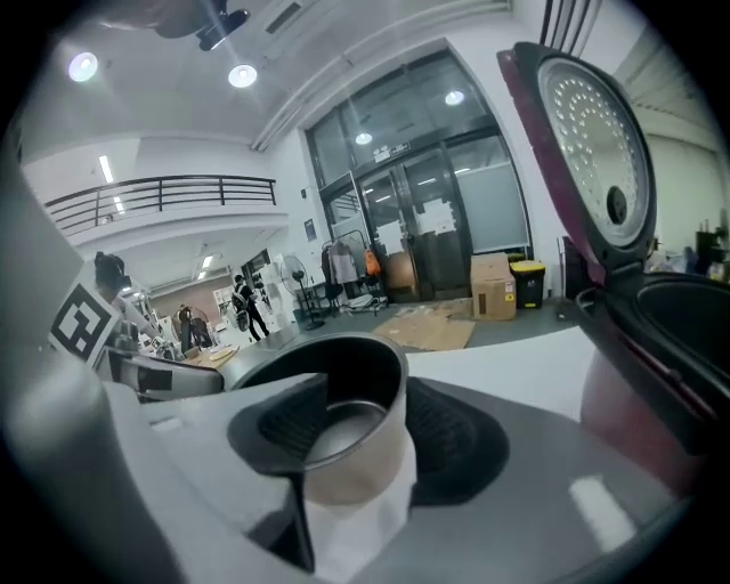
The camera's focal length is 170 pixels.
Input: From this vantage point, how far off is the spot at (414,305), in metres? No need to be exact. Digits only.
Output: 2.90
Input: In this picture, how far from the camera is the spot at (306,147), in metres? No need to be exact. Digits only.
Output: 3.08
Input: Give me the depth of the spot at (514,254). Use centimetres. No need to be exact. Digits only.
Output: 203
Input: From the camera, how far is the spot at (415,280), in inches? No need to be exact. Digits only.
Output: 116
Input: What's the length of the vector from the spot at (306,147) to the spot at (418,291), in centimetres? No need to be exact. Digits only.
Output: 396
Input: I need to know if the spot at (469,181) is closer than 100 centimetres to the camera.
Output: no
